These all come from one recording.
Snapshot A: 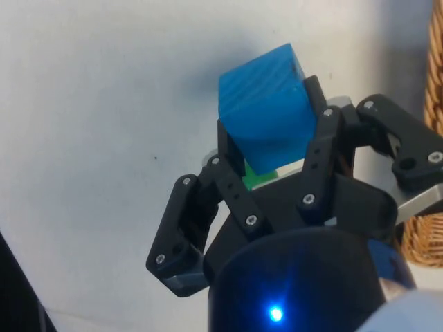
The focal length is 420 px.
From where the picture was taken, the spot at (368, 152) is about 14.9 inches away.
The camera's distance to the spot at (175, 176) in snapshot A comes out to 15.9 inches.
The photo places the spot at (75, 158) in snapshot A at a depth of 15.4 inches.
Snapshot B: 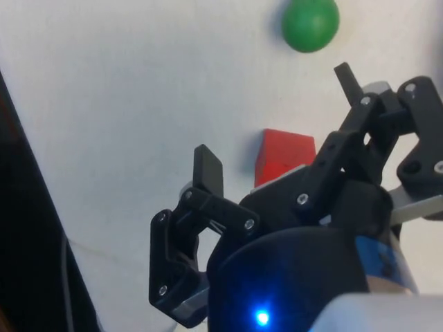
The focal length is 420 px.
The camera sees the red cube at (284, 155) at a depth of 15.2 inches.
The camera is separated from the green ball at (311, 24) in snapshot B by 11.9 inches.
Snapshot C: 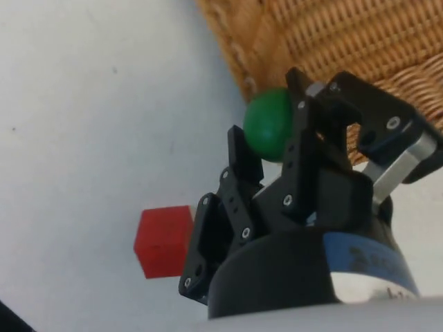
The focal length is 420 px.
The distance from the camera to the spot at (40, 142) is 15.1 inches.
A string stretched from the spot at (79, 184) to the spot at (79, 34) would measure 6.0 inches.
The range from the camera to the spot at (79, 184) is 16.3 inches.
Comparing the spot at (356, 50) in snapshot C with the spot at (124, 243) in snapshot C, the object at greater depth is the spot at (124, 243) in snapshot C.
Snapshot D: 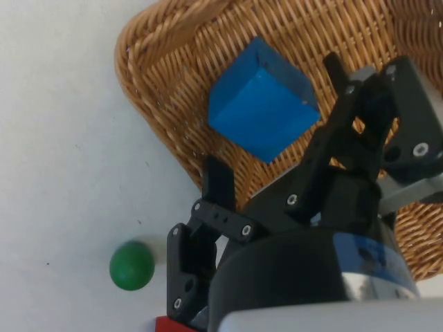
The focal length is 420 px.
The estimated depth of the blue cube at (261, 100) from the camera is 9.5 inches.
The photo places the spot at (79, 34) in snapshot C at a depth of 12.5 inches.
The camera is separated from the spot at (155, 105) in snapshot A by 13.8 inches.
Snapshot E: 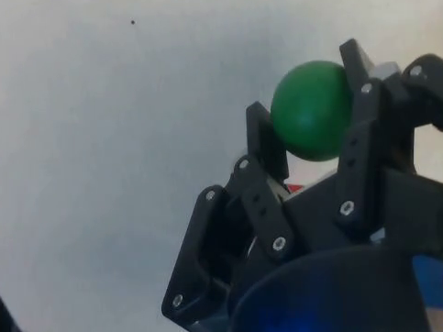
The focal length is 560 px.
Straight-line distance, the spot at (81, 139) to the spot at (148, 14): 4.2 inches.
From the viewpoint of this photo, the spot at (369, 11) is 12.2 inches away.
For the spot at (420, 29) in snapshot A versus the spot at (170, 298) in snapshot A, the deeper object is the spot at (170, 298) in snapshot A.
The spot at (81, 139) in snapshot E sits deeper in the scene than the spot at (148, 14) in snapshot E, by 2.4 inches.
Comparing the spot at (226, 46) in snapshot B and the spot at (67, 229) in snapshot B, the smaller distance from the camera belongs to the spot at (226, 46) in snapshot B.
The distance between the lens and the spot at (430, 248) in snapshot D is 14.3 inches.
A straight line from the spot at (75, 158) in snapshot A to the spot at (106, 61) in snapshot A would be 4.3 inches long.
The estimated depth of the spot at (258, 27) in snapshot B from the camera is 13.7 inches.
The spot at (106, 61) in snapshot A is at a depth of 12.8 inches.
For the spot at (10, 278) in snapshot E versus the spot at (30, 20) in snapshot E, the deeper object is the spot at (10, 278) in snapshot E.
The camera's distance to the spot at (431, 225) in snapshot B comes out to 19.0 inches.
